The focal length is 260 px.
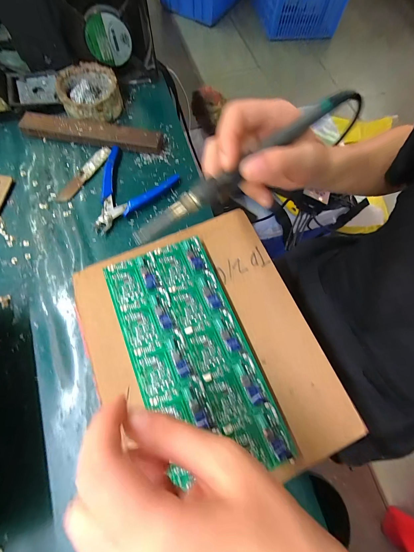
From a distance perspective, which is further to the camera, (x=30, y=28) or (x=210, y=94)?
(x=210, y=94)

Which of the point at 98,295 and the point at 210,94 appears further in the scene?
the point at 210,94

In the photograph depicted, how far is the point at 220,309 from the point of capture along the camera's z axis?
257 mm

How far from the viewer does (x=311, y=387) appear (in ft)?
0.81

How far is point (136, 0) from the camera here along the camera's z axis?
0.33 m

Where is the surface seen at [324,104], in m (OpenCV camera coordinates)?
(0.088, -0.129, 0.193)

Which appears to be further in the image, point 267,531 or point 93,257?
point 93,257

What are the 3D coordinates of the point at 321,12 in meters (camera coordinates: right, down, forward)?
(0.789, -1.814, 1.777)

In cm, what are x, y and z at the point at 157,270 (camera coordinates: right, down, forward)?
(-5.1, -0.6, 27.0)

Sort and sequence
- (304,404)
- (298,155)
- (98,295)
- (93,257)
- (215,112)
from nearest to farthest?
(298,155) < (304,404) < (98,295) < (93,257) < (215,112)

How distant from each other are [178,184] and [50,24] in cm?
28.1

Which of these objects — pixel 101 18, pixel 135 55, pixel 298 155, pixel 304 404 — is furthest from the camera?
pixel 135 55

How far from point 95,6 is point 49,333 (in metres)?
0.42

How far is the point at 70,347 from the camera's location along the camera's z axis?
0.27m

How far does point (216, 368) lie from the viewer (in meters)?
0.24

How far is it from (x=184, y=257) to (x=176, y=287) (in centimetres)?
3.5

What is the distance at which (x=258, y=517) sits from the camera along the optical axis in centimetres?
10.7

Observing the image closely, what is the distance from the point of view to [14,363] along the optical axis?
264 mm

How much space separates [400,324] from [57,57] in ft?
1.98

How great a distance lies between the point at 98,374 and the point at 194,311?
0.11 metres

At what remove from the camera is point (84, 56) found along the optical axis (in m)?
0.40

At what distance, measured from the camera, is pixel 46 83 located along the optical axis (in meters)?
0.40

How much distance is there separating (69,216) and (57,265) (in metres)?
0.07
